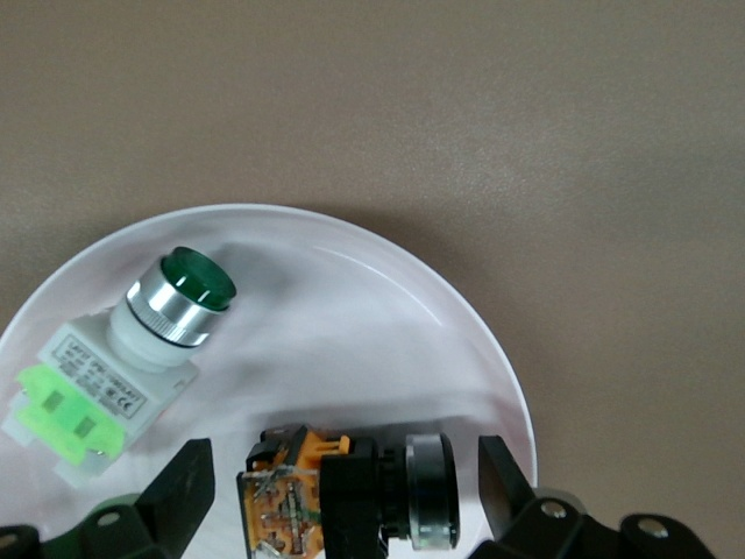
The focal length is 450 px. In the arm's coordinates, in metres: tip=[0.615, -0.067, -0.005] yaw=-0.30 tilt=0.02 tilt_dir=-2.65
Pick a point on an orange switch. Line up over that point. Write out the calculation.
Orange switch: at (348, 494)
Going straight down, the gripper lands at: (345, 445)
Error right in the image ≈ 0.003 m
Error up in the image ≈ -0.002 m
Image right, in the arm's axes = (cos(yaw), sin(yaw)) = (cos(-0.30), sin(-0.30)) = (0.955, -0.296)
Image up, in the arm's axes = (-sin(yaw), cos(yaw)) = (0.296, 0.955)
Move = error right * image right + error up * image up = 0.003 * (0.955, -0.296) + (-0.002) * (0.296, 0.955) = (0.002, -0.003) m
New position = tip + move = (0.615, -0.067) + (0.002, -0.003) = (0.617, -0.070) m
Distance to move = sqrt(0.002^2 + (-0.003)^2) = 0.004 m
Lined up to begin with (within 0.02 m)? 0.004 < 0.02, so yes
